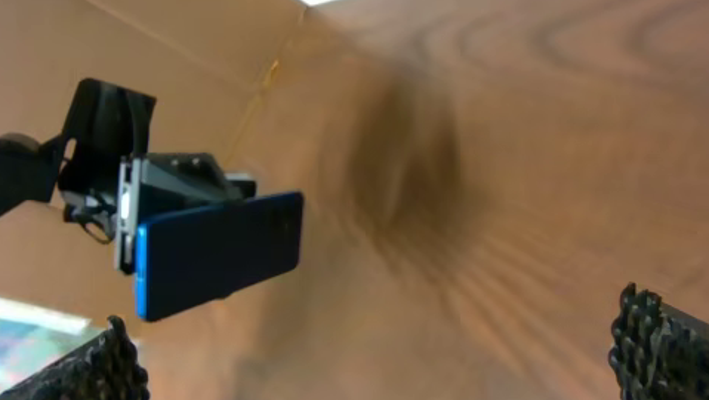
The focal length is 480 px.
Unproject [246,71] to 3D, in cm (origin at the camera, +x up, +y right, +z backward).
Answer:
(27.0, -22.7, -100.4)

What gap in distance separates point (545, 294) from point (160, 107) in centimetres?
85.8

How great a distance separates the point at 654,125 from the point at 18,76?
969 millimetres

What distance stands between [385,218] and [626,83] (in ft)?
0.810

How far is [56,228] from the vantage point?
0.947 meters

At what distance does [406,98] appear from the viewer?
0.544 metres

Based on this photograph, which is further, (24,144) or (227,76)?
(227,76)

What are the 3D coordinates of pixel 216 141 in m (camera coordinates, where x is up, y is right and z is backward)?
(0.125, -0.292, -1.022)

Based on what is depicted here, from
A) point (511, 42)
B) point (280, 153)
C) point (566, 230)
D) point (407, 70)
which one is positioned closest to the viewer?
point (566, 230)

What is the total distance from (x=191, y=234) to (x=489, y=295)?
215 mm

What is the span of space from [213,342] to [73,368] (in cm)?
67.9

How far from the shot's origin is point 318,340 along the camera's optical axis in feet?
1.636

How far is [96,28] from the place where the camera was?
2.852ft

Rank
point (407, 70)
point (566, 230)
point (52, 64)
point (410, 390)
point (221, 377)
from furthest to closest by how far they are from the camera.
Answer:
point (52, 64) > point (221, 377) > point (407, 70) > point (410, 390) > point (566, 230)

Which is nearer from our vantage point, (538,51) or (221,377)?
(538,51)

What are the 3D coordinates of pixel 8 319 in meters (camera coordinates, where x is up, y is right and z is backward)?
(-0.234, -0.682, -0.958)

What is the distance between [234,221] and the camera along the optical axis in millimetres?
364

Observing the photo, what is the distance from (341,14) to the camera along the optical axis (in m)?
0.831

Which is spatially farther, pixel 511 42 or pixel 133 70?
pixel 133 70

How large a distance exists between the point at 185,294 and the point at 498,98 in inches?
11.87

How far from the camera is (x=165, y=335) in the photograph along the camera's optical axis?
2.993 ft

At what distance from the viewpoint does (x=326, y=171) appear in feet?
2.094

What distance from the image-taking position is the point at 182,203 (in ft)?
1.291
